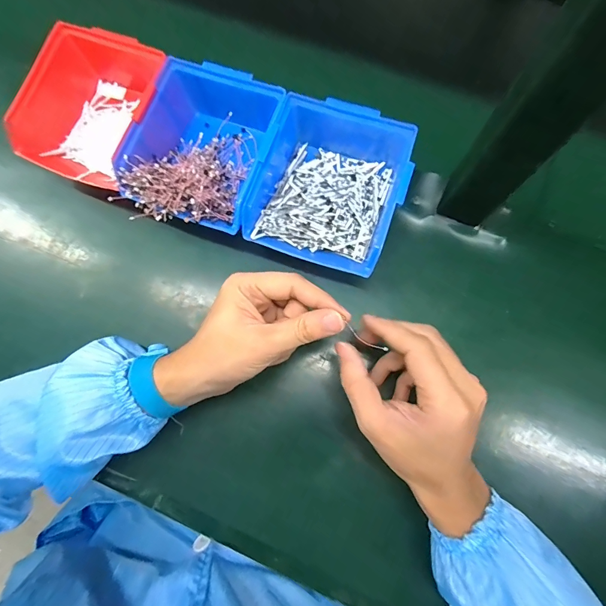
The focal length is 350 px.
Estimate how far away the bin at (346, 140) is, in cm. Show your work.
Opposite edges: (358, 105), (301, 259)
Actual size ~ 15.3 cm
Size in the image = sqrt((358 - 301)**2 + (259 - 105)**2) = 164 px
Distance = focal length * actual size / size in the image = 350 * 15.3 / 164 = 32.7 cm
